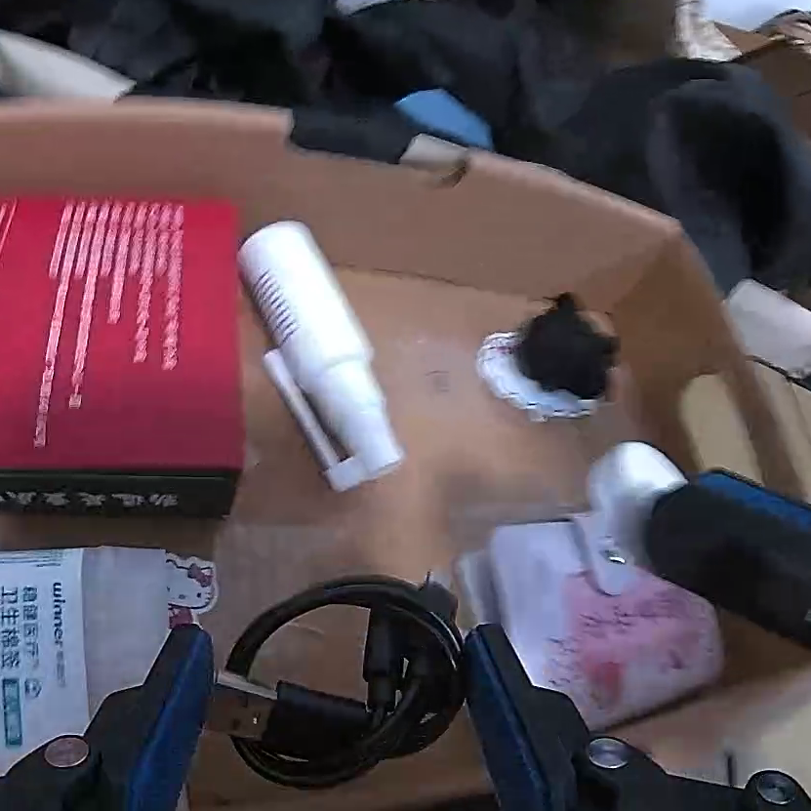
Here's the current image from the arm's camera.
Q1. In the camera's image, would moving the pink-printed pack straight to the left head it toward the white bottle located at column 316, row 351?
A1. Yes.

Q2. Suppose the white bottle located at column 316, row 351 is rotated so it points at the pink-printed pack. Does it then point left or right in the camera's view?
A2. Right.

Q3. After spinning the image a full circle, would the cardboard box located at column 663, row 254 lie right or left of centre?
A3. Right.

